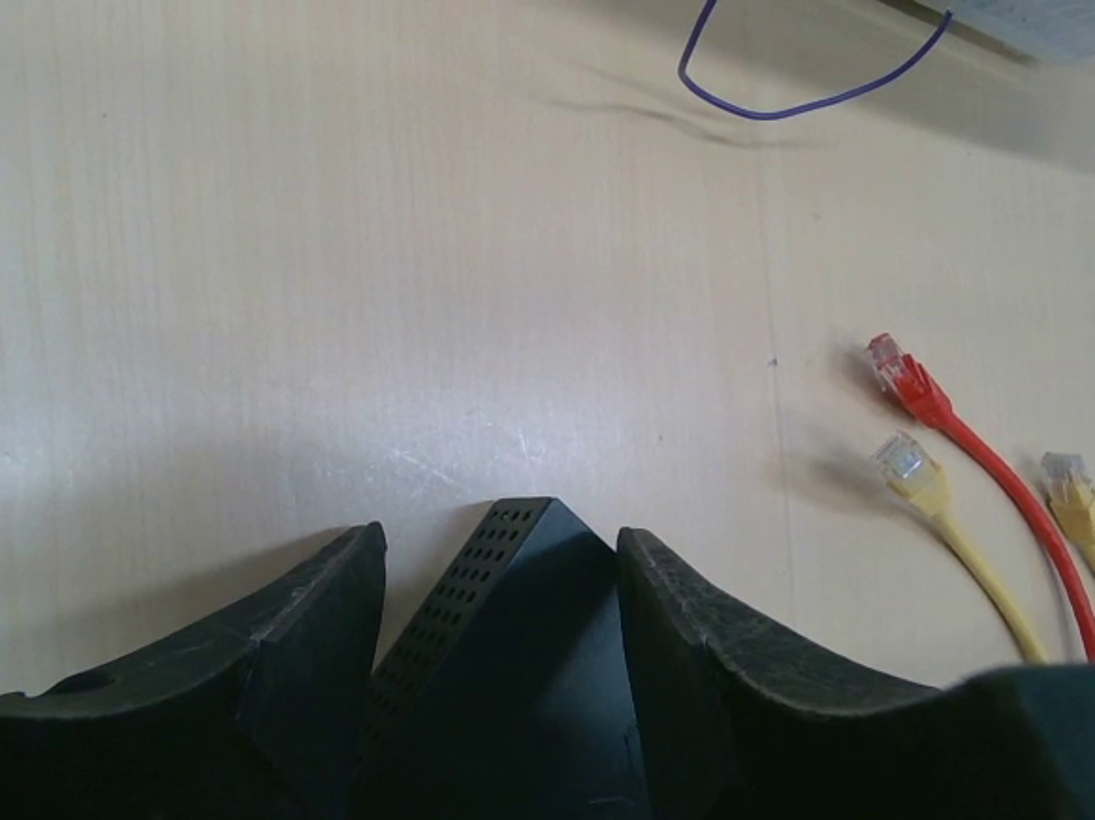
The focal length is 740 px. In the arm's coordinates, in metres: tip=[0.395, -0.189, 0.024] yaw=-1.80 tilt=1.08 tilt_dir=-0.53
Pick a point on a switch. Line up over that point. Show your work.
Switch: at (495, 661)
Going straight down, the gripper lands at: (499, 541)
Gap right in the picture: about -0.005 m
Gap up in the picture: about -0.022 m
Picture right, in the arm's axes = (cos(yaw), sin(yaw)) = (cos(-1.80), sin(-1.80)) = (-0.227, -0.974)
Picture up, in the arm's axes = (-sin(yaw), cos(yaw)) = (0.974, -0.227)
Move = gap right * picture right + gap up * picture up = -0.005 * (-0.227, -0.974) + (-0.022) * (0.974, -0.227) = (-0.020, 0.010) m
New position = tip + move = (0.395, -0.189) + (-0.020, 0.010) = (0.375, -0.179) m
Length of the move = sqrt((-0.020)^2 + 0.010^2) = 0.022 m
Lined up to begin with (within 0.02 m)? 0.022 >= 0.02, so no
